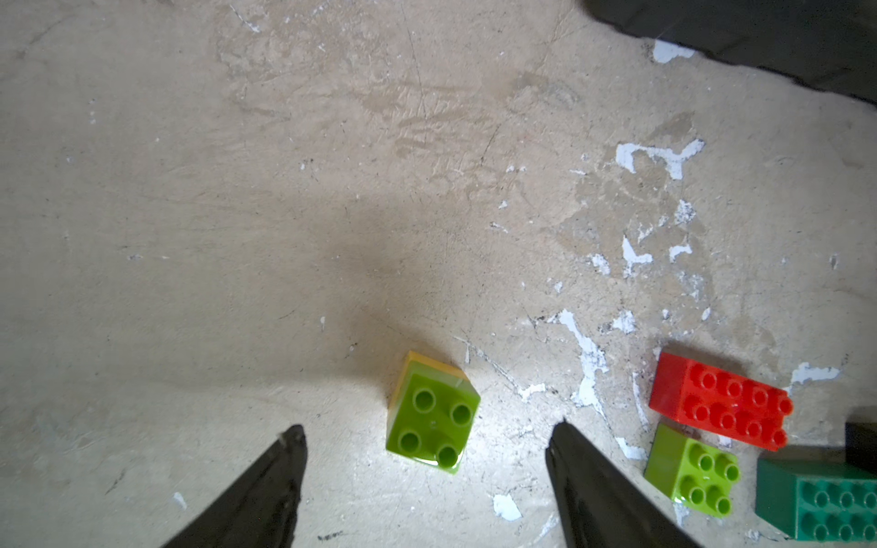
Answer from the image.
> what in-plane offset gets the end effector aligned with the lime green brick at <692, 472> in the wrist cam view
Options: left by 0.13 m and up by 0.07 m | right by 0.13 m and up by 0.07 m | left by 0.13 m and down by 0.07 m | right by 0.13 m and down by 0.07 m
right by 0.13 m and down by 0.07 m
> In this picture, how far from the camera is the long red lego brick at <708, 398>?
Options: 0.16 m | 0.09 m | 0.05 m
0.16 m
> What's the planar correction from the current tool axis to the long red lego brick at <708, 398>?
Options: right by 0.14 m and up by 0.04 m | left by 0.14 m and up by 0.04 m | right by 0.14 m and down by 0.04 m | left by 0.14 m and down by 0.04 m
right by 0.14 m and down by 0.04 m
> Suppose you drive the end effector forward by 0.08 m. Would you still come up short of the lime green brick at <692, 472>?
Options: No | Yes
No
